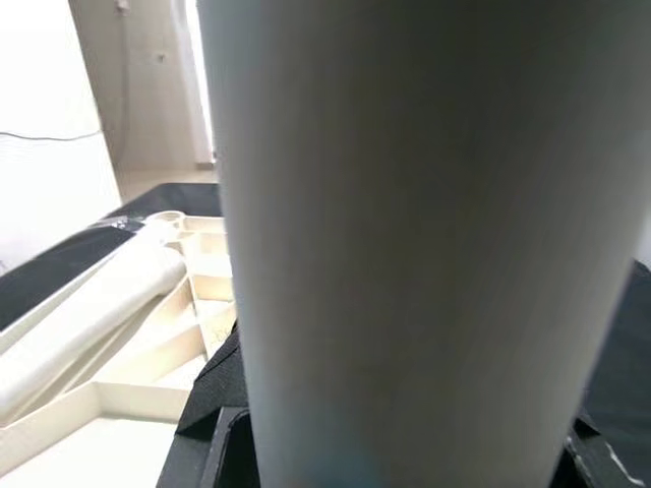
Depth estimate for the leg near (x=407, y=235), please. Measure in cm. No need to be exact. 5 cm
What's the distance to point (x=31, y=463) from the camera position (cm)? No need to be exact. 28 cm
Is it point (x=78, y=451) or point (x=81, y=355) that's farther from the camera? point (x=81, y=355)
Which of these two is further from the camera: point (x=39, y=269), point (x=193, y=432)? point (x=39, y=269)
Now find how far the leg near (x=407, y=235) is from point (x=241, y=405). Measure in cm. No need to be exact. 4 cm
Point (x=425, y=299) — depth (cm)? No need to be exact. 5 cm
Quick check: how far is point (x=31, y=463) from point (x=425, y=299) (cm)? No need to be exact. 34 cm
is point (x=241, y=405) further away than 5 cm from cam yes
